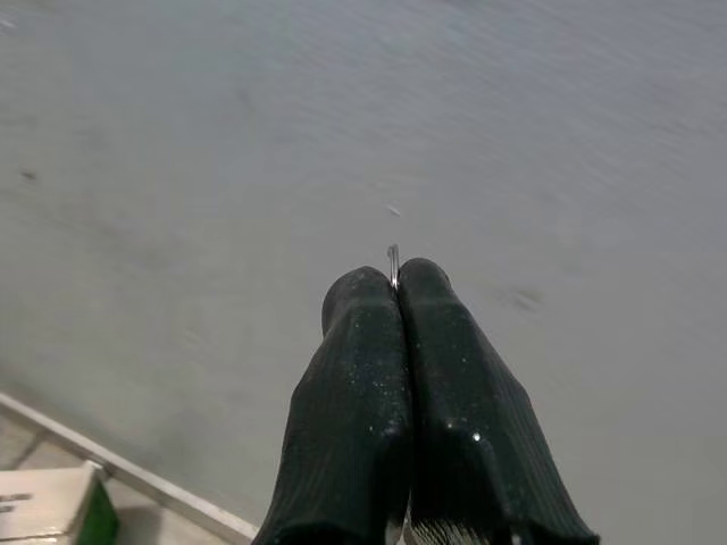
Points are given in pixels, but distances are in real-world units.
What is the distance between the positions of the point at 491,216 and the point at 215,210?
0.18 meters

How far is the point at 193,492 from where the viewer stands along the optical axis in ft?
2.33

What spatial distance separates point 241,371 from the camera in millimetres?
420

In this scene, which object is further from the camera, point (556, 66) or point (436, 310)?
point (556, 66)

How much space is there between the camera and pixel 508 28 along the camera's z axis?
18.1cm

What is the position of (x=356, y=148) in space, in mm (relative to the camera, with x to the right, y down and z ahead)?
(-4, -61, 241)

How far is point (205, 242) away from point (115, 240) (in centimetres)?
10.6

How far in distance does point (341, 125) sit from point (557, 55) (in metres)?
0.10

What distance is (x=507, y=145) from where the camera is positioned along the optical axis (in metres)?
0.21

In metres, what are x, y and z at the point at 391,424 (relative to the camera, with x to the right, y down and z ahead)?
(0.003, 0.019, 0.057)

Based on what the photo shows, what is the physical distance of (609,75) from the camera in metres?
0.18

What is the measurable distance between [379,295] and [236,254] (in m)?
0.27

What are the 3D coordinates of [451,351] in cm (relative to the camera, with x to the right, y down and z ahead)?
(1.2, 1.2, 6.5)

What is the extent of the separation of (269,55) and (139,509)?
2.730ft

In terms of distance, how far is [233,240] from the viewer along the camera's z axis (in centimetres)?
32.4

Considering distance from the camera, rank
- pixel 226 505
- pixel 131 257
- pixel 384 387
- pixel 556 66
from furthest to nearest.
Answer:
pixel 226 505 > pixel 131 257 > pixel 556 66 > pixel 384 387

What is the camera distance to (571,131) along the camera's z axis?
193 millimetres

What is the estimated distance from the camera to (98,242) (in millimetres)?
403

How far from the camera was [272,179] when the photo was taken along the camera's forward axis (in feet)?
0.91

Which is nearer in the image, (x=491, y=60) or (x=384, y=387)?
(x=384, y=387)

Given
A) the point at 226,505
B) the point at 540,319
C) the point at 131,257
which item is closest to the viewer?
the point at 540,319

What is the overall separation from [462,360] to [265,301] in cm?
29.7
